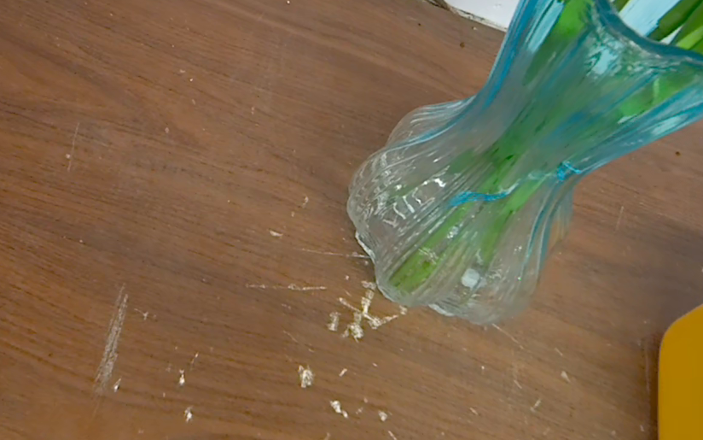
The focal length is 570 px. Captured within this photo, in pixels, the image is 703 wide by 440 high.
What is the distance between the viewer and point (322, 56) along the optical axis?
42.4 centimetres

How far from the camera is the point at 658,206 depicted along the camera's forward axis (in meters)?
0.464

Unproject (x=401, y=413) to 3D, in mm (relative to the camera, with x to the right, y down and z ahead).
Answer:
(23, 95, 321)

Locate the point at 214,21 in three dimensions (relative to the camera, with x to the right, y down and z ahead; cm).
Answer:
(-10.2, -13.6, 40.5)

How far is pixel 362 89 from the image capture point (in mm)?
421

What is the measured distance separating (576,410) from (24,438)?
0.295 m

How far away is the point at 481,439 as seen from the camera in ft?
1.083

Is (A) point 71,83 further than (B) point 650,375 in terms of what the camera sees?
No

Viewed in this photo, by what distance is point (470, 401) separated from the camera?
33.8cm

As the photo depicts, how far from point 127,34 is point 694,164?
1.423 ft

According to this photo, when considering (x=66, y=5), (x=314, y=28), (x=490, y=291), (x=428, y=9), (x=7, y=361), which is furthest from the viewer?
(x=428, y=9)

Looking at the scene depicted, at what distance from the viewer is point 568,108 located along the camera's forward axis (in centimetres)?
23.1

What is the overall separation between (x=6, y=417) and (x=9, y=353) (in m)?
0.029

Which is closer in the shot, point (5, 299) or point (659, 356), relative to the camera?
point (5, 299)

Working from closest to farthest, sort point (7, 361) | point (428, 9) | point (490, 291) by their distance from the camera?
point (7, 361) < point (490, 291) < point (428, 9)

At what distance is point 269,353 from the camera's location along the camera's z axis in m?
0.309

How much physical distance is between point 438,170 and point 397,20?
0.671 feet

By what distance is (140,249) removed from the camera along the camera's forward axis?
309 millimetres

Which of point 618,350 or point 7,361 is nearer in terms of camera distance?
point 7,361

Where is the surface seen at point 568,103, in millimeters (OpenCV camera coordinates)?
(76, -40, 230)

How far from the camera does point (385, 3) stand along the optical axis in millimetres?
473

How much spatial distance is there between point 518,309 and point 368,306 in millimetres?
82

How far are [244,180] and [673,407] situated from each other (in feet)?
0.864
